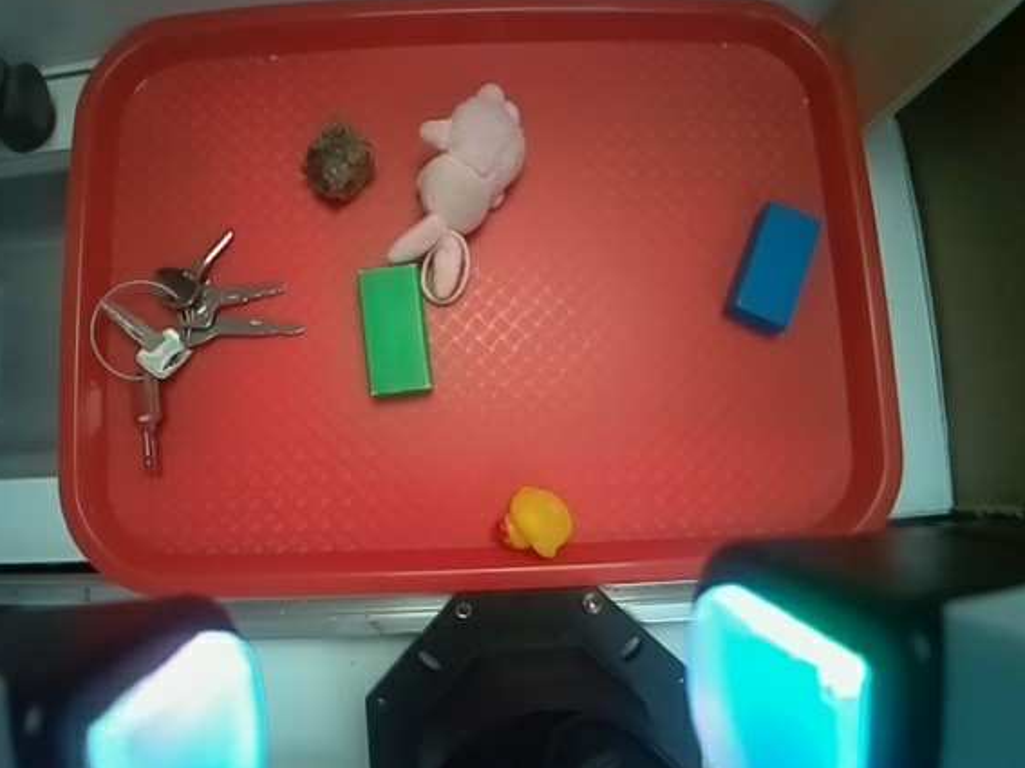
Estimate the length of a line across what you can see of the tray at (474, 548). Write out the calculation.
Actual size ≈ 41.4 cm
Opposite edges: (64, 309), (879, 278)
Size in pixels = sqrt((879 - 64)^2 + (309 - 278)^2) = 816 px
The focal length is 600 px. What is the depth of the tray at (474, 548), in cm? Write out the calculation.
Distance from the camera = focal length * actual size / size in pixels = 600 * 41.4 / 816 = 30.4 cm
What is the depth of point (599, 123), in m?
0.313
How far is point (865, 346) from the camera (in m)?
0.297
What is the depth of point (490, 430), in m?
0.299
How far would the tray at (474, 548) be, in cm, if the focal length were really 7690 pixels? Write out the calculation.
Distance from the camera = focal length * actual size / size in pixels = 7690 * 41.4 / 816 = 390.2 cm
